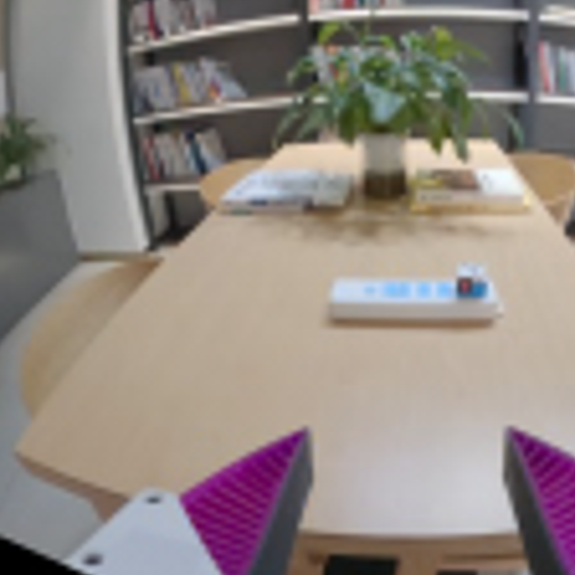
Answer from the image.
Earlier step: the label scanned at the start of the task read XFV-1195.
Q1. Give me the depth of the potted green plant at (387, 89). (in centimeters) Tell me briefly.
A1. Roughly 70.7 centimetres.

Q2. Please report the distance between the lens and the white power strip at (413, 295). (in centimeters) Answer in a sentence.
A2. It's about 50.7 centimetres away.

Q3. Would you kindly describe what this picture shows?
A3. A gripper with purple ridged pads faces a light wooden table holding a white strip-shaped object, a leafy green plant and some books or magazines, with bookshelves in the background.

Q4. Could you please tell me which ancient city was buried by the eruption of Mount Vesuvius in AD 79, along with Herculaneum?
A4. Pompeii

Q5. What distance separates the oval wooden table at (264, 367) from the camera? (in centimeters) Tell me briefly.
A5. Maybe 48.0 centimetres.

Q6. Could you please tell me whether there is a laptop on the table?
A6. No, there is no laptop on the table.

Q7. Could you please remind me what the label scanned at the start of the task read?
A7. The label read XFV-1195.

